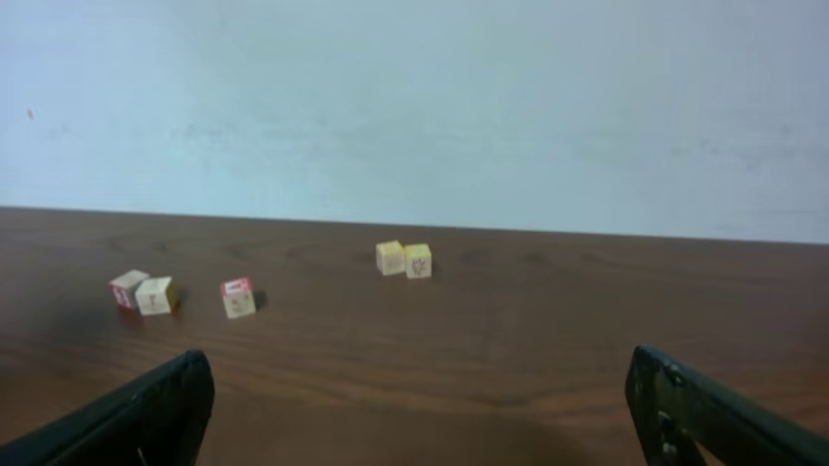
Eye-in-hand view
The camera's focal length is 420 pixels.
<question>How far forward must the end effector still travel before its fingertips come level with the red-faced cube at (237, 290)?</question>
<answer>30.3 centimeters</answer>
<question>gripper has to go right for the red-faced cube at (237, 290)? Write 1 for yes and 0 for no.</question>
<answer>0</answer>
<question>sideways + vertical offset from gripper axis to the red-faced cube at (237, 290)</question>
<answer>18.5 centimeters left, 16.9 centimeters down</answer>
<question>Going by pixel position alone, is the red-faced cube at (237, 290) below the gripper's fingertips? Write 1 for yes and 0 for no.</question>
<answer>0</answer>
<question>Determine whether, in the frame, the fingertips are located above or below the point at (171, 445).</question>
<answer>above</answer>
